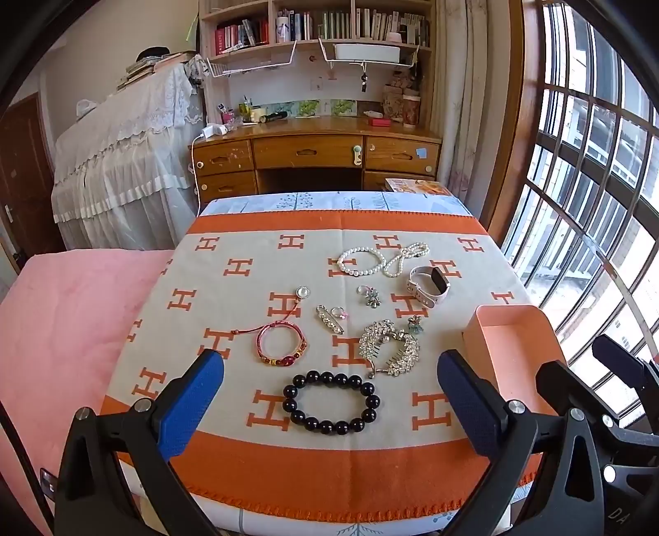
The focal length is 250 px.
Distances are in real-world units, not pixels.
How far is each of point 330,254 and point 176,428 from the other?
0.38 meters

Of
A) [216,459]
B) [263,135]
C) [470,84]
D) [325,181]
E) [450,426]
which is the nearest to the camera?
[216,459]

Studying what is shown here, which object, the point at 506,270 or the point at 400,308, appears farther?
the point at 506,270

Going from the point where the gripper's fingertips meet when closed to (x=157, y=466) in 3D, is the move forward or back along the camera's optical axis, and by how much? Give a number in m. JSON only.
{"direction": "back", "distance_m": 0.090}

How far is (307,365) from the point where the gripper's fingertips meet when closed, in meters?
0.16

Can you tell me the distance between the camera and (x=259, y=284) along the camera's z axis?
37.7 cm

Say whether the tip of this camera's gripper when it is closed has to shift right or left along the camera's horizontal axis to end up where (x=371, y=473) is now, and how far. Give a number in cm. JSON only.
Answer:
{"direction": "right", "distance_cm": 4.2}

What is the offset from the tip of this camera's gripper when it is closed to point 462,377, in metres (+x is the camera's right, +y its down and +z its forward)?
(0.053, 0.004, -0.046)

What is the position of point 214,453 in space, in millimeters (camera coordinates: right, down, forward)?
(-119, 181, 199)

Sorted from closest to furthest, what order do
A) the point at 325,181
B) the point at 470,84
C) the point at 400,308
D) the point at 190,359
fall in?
1. the point at 190,359
2. the point at 400,308
3. the point at 470,84
4. the point at 325,181

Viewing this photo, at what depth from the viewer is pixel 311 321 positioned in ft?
1.07

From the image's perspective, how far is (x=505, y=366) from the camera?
253 millimetres

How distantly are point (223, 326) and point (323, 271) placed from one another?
0.17 metres

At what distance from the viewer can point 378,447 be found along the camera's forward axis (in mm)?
209

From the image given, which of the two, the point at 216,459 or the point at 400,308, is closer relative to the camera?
the point at 216,459

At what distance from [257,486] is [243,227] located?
455mm

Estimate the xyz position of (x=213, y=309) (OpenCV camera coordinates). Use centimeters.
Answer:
(-16.7, 4.4, 34.3)

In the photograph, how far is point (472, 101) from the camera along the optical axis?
0.71 m

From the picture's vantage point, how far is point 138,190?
101.5 centimetres

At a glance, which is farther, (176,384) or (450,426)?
(450,426)

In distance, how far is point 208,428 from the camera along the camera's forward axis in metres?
0.22

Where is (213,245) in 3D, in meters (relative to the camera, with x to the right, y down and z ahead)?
(-0.225, -0.066, 0.457)

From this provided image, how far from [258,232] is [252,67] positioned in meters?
1.08

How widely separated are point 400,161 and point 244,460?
3.704 feet

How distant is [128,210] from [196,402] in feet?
5.16

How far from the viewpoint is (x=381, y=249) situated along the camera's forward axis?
1.416 feet

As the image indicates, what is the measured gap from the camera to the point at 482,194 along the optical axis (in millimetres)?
881
